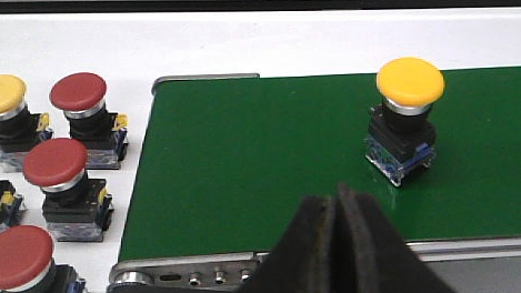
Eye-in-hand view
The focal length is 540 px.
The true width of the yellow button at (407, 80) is 37 millimeters.
